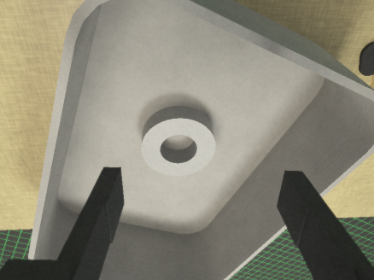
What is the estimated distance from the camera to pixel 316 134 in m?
0.223

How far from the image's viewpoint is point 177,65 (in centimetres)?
21.0

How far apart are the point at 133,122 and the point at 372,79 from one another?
203mm

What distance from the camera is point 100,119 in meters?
0.234

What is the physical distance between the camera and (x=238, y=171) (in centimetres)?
28.6

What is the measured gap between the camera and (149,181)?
0.285 metres

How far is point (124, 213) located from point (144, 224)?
3.2 cm

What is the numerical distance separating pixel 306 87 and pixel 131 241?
0.796 feet

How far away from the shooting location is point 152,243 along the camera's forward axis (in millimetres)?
321

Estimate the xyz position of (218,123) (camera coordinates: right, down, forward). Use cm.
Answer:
(2.8, -1.4, 24.6)

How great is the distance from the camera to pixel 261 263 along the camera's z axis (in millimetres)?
421

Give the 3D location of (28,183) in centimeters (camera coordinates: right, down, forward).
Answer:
(-16.4, 4.5, 27.7)

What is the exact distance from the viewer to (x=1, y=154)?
0.252 meters

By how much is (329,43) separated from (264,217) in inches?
5.98

